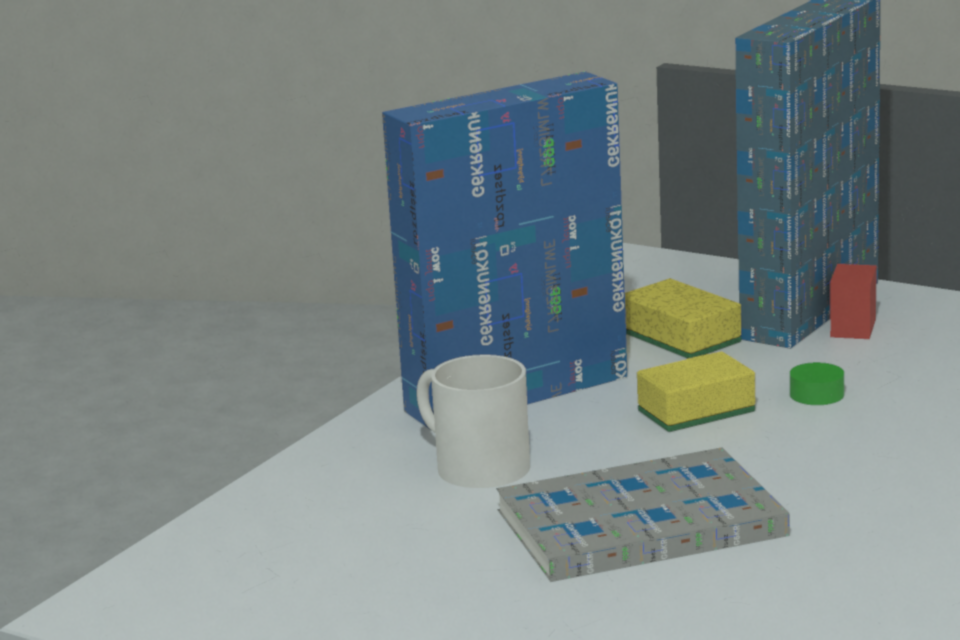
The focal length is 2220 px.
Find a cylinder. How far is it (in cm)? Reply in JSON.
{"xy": [817, 383], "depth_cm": 199.2}
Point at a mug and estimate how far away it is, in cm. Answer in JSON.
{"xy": [478, 420], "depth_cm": 185.4}
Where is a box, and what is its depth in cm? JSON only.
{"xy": [805, 162], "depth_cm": 209.0}
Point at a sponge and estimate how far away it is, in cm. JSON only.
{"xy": [682, 318], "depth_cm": 211.1}
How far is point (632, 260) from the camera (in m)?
2.390
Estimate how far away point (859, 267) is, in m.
2.165
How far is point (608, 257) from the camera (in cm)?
203.4
